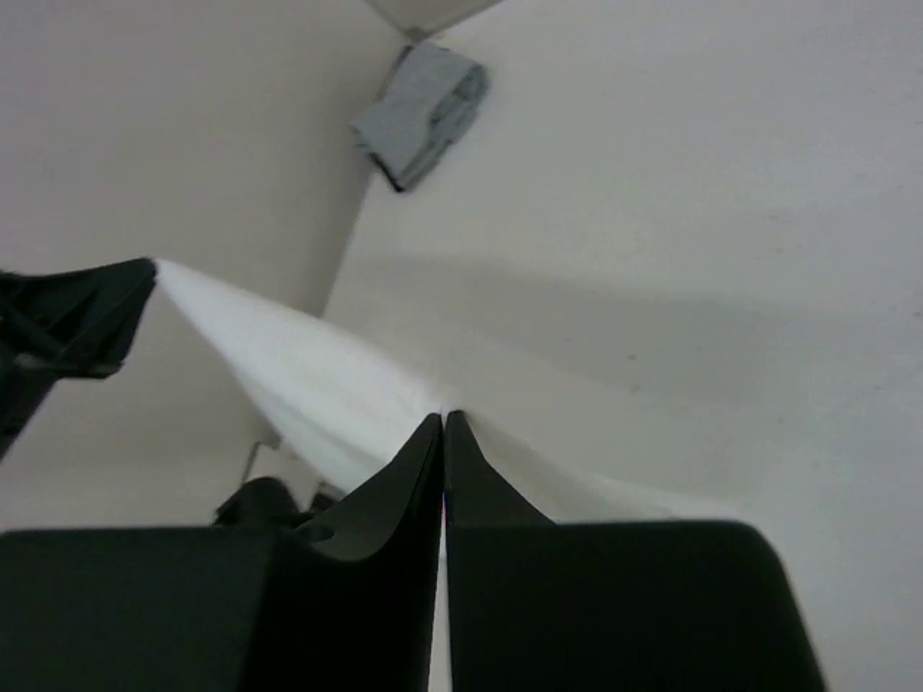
Is the width of the grey garment above 10 cm? True or false?
true
Depth reading at the grey garment?
72.4 cm
